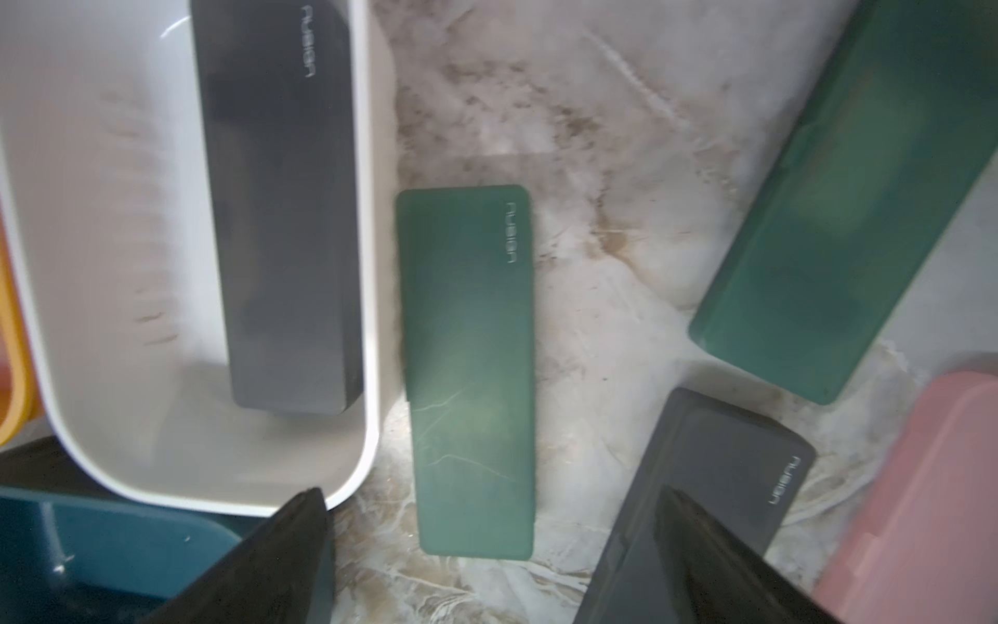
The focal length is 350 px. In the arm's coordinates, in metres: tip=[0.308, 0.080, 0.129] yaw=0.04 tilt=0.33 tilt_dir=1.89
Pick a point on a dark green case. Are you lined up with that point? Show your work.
Dark green case: pixel (466, 367)
Going straight down, the gripper lands at: (510, 386)
Gap right in the picture ≈ -0.024 m
Gap up in the picture ≈ 0.009 m
Picture right, in the arm's axes = (cos(yaw), sin(yaw)) = (cos(0.04), sin(0.04)) = (0.999, 0.040)
Picture up, in the arm's axes = (-sin(yaw), cos(yaw)) = (-0.040, 0.999)
Move = gap right × picture right + gap up × picture up = -0.024 × (0.999, 0.040) + 0.009 × (-0.040, 0.999) = (-0.024, 0.008) m
Target = tip + move = (0.308, 0.080) + (-0.024, 0.008) = (0.284, 0.088) m
Length of the move = √((-0.024)² + 0.008²) = 0.025 m
Lined up (within 0.02 m)? 0.025 ≥ 0.02, so no
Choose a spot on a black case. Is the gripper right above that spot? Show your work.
Black case: pixel (718, 469)
Going straight down, the gripper lands at: (510, 386)
Gap right in the picture ≈ 0.110 m
Gap up in the picture ≈ -0.039 m
Picture right, in the arm's axes = (cos(yaw), sin(yaw)) = (cos(0.04), sin(0.04)) = (0.999, 0.040)
Picture up, in the arm's axes = (-sin(yaw), cos(yaw)) = (-0.040, 0.999)
Move = gap right × picture right + gap up × picture up = 0.110 × (0.999, 0.040) + (-0.039) × (-0.040, 0.999) = (0.111, -0.035) m
Target = tip + move = (0.308, 0.080) + (0.111, -0.035) = (0.419, 0.045) m
Length of the move = √(0.111² + (-0.035)²) = 0.116 m
Lined up (within 0.02 m)? 0.116 ≥ 0.02, so no
